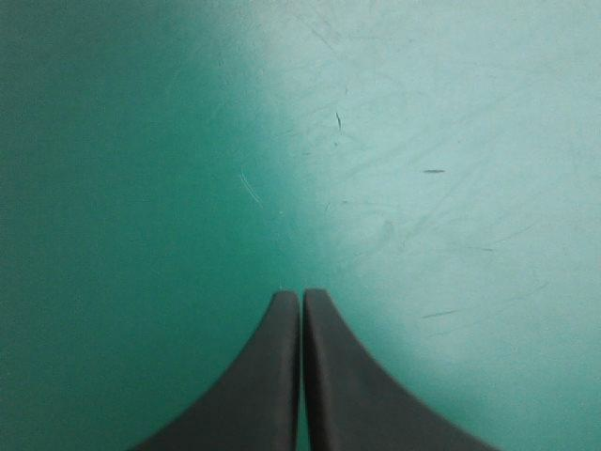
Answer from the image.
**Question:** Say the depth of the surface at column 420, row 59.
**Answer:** 22.3 cm

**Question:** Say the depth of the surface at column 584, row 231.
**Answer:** 19.6 cm

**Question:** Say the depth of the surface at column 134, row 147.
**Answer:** 23.4 cm

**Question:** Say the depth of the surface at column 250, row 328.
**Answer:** 20.7 cm

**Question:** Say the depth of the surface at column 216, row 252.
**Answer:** 21.7 cm

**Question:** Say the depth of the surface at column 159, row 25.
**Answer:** 24.7 cm

